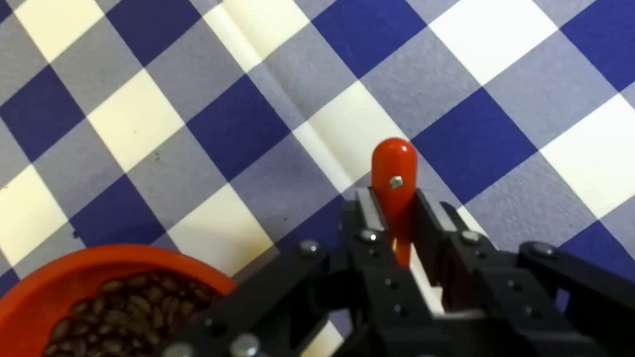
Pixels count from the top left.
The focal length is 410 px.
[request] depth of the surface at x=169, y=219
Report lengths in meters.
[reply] 0.222 meters
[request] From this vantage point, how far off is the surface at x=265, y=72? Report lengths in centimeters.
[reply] 21.7 centimeters
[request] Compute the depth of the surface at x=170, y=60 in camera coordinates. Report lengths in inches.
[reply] 8.8 inches
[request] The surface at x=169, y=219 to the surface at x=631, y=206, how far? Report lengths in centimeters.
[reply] 22.5 centimeters
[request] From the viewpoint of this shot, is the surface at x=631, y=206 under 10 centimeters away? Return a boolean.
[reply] false
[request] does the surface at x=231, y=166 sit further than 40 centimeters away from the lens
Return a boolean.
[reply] false
